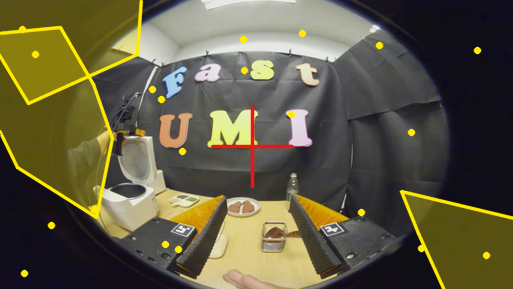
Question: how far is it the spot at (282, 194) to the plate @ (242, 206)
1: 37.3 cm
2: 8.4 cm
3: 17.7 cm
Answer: 1

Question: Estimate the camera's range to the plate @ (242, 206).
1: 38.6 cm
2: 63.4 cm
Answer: 2

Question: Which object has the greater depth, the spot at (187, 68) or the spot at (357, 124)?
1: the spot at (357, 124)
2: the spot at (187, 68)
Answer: 2

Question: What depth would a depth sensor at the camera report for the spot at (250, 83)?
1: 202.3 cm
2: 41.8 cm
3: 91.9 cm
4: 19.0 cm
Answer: 3

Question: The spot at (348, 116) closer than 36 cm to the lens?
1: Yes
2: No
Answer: 2

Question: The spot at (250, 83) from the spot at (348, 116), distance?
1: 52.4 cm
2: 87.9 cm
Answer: 2

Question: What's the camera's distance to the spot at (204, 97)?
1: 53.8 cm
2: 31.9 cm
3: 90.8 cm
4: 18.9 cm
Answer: 3

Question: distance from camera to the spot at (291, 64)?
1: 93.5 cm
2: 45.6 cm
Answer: 1

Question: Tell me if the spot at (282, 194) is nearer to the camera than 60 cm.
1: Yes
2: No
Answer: 2

